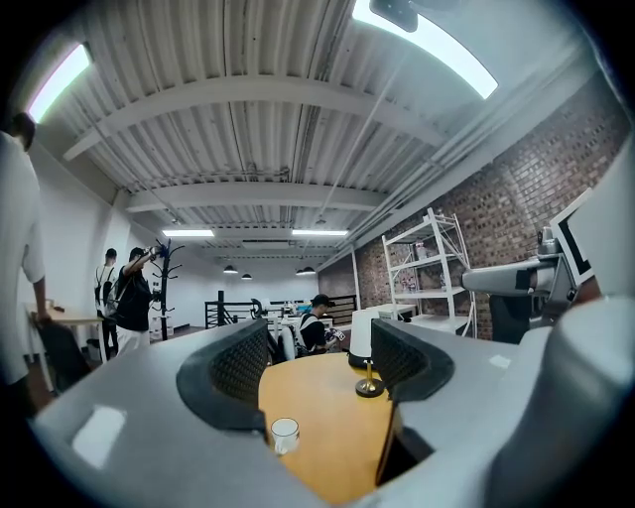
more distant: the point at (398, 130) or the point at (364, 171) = the point at (364, 171)
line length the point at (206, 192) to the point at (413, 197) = 11 ft
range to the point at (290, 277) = 16 ft
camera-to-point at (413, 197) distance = 8 ft
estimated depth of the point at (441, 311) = 6 ft
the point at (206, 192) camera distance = 6 ft
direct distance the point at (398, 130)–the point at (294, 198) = 6 ft
